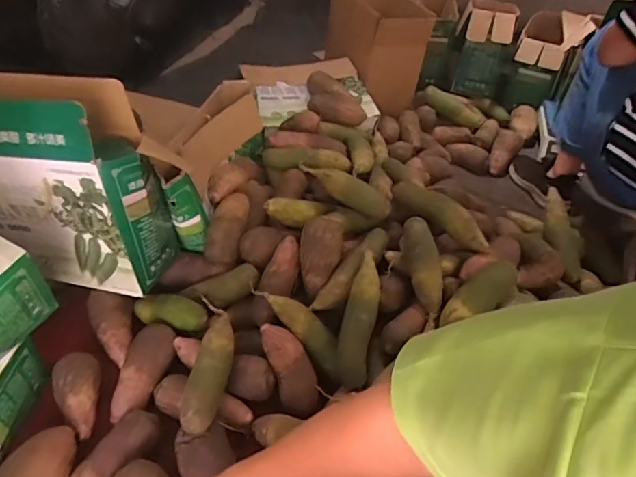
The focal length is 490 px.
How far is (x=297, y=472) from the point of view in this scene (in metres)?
0.382

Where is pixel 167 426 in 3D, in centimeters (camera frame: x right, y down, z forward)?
(-25.6, 32.0, 83.4)

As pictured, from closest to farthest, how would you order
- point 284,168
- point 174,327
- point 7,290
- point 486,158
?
1. point 7,290
2. point 174,327
3. point 284,168
4. point 486,158

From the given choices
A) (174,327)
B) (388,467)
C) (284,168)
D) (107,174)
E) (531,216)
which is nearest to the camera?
(388,467)

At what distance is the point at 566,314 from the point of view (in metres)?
0.241

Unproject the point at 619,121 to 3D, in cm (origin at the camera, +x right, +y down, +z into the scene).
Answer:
(59.4, -23.1, 98.1)

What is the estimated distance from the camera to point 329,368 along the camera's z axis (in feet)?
2.807

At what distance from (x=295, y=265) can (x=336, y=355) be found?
18.5cm

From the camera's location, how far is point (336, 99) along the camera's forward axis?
4.582ft

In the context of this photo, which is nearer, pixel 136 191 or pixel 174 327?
pixel 136 191

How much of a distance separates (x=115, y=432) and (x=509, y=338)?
0.657 meters

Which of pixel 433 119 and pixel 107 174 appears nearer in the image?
pixel 107 174

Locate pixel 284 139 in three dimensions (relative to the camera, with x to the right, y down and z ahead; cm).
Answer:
(-7.7, -22.9, 114.4)

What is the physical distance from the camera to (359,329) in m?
0.844

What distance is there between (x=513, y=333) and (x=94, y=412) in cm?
73.6

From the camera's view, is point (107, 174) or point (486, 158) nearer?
point (107, 174)

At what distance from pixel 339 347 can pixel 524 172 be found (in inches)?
34.44

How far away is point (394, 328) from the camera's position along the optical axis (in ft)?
2.849

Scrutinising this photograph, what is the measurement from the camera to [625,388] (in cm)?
19.7

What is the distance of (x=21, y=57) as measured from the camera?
124.4cm

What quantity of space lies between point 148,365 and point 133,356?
31 mm

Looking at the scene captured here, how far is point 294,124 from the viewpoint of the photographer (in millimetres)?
1277

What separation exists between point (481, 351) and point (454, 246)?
31.34 inches
